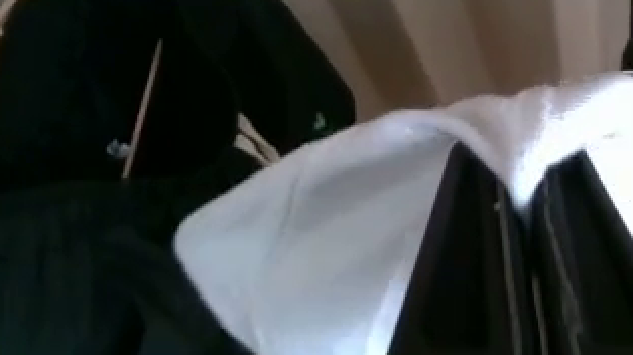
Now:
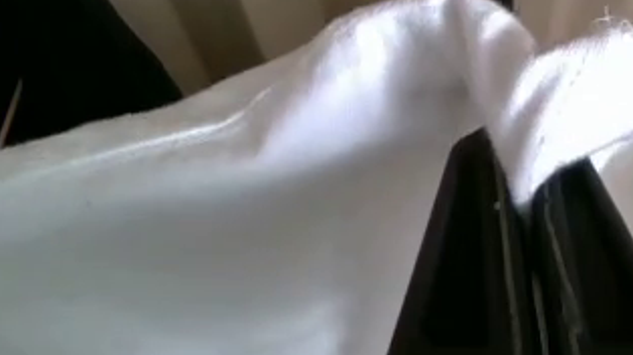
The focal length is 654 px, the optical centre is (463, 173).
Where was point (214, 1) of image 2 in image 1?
out of view
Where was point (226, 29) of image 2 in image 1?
out of view
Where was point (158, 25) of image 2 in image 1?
out of view
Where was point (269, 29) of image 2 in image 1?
out of view
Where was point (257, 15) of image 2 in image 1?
out of view
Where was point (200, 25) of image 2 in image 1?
out of view
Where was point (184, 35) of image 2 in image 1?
out of view
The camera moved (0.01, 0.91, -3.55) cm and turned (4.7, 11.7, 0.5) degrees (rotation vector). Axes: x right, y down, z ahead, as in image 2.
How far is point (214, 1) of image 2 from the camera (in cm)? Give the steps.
Same point in image 1: out of view, so can't triangulate
Depth: about 71.4 cm
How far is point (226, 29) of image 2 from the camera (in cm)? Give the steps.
Same point in image 1: out of view, so can't triangulate
Depth: about 75.0 cm
